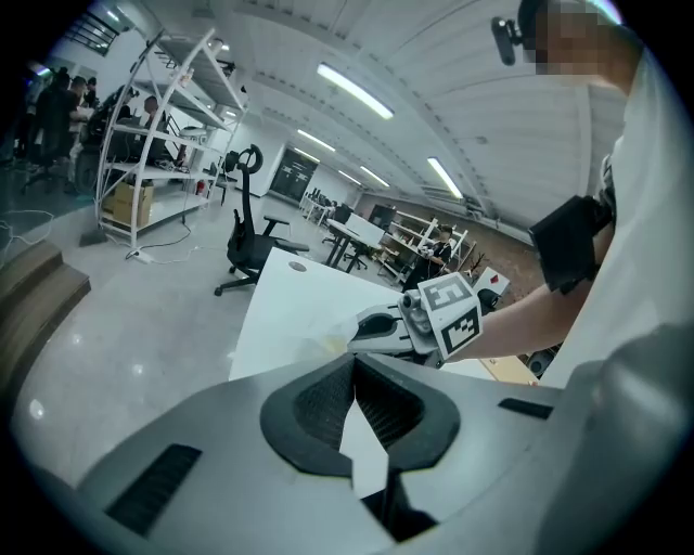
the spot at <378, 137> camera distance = 3.1 m
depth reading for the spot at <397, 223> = 5.0 m
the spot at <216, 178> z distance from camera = 2.2 m
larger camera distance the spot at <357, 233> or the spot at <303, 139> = the spot at <303, 139>
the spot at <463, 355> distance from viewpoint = 0.2 m
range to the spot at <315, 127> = 3.7 m
